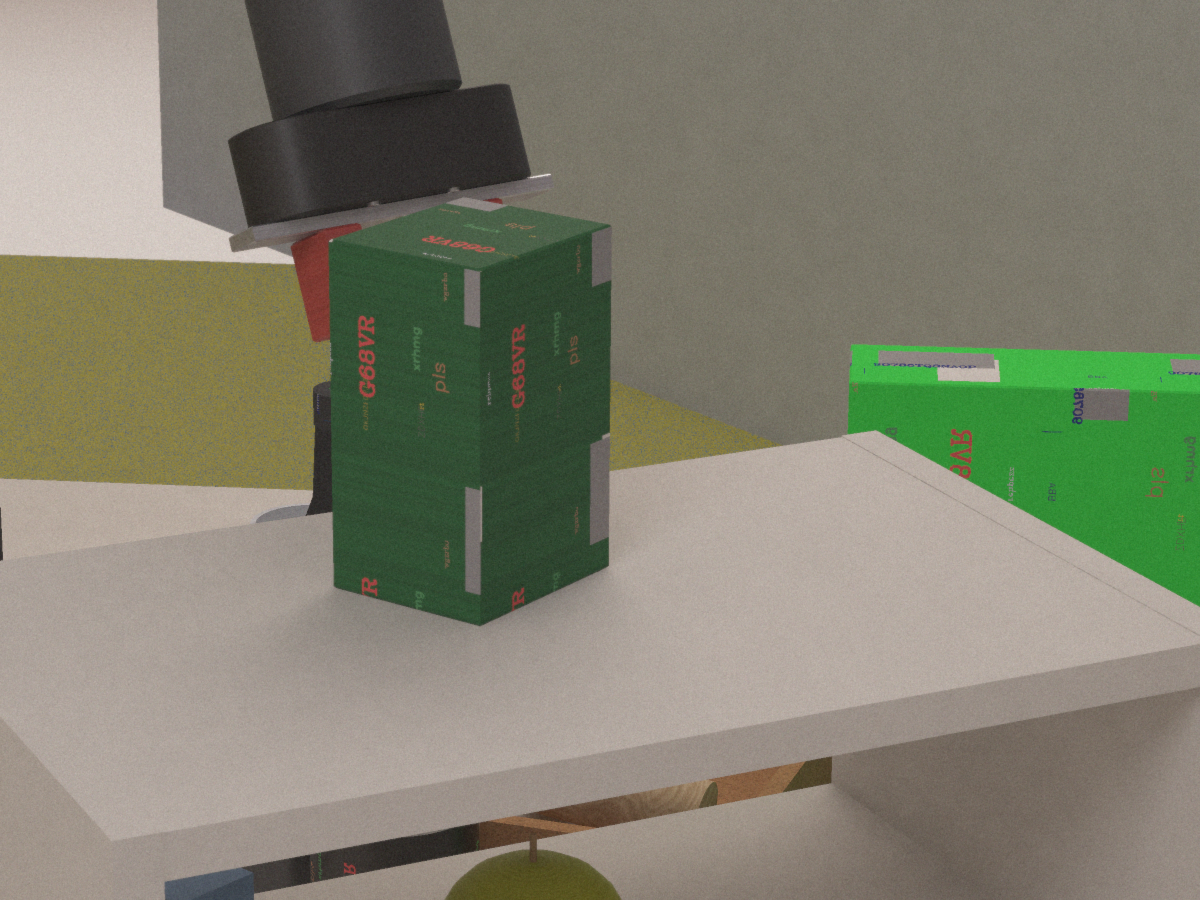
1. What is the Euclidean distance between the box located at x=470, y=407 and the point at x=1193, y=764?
Somewhere around 0.27 meters.
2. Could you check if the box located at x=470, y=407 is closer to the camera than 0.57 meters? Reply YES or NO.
NO
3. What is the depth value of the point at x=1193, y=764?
1.27 meters or so.
